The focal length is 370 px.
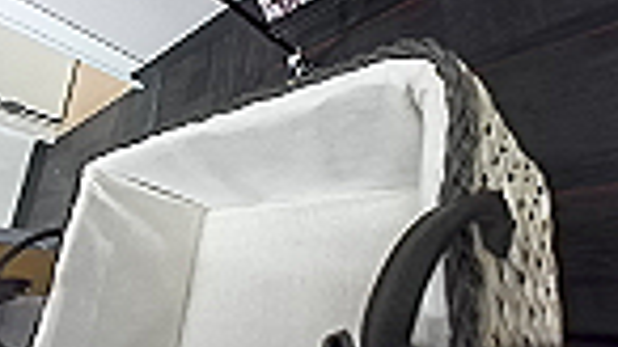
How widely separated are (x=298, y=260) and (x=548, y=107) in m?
0.710

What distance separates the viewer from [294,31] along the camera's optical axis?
1374mm

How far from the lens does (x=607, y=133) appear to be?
27.82 inches

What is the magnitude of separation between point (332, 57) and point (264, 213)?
94.9 centimetres

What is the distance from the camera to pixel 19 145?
109.32 inches

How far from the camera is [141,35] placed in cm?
172.0

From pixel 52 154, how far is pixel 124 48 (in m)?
1.576

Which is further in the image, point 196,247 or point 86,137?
point 86,137

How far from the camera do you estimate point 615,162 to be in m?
0.688

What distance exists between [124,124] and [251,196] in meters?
2.037

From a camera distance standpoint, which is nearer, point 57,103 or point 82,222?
point 82,222

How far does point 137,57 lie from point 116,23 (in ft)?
0.769

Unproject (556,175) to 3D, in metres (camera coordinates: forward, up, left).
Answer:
(0.740, -0.004, -0.489)

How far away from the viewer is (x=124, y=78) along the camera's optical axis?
78.94 inches

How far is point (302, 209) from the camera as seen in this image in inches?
13.63

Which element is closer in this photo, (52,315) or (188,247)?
(52,315)

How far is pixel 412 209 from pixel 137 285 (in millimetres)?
291

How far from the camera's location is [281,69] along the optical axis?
4.472ft

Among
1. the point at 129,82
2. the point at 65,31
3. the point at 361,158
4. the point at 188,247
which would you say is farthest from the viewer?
the point at 129,82

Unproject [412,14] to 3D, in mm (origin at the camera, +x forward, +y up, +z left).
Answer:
(1062, 454, -296)

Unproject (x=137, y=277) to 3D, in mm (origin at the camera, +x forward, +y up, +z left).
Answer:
(383, -109, 180)

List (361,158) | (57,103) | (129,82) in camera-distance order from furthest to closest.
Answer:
(57,103), (129,82), (361,158)

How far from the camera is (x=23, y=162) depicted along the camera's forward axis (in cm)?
279.3
